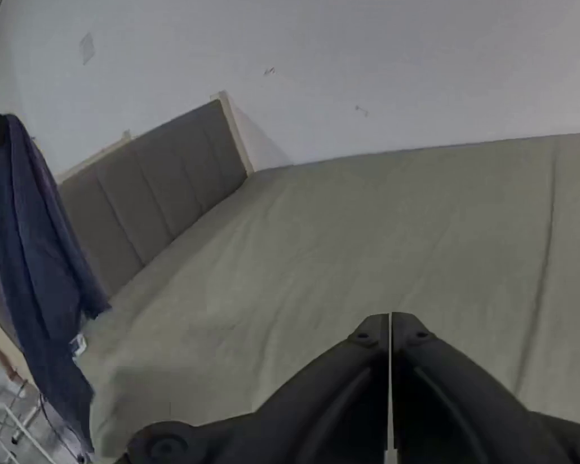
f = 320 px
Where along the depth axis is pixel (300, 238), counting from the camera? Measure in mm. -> 798
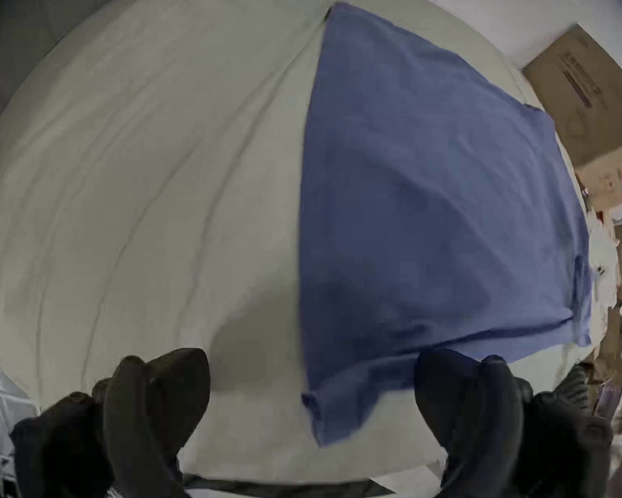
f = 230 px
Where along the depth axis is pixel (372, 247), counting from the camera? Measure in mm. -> 150
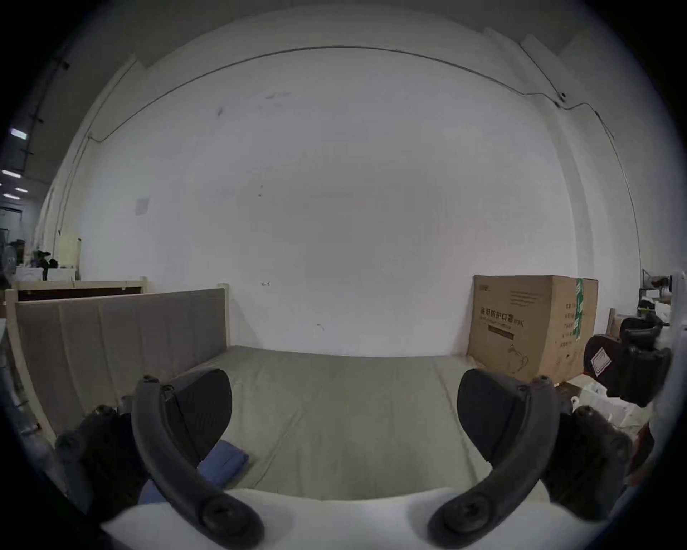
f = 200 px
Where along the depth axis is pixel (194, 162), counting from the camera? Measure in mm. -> 1155
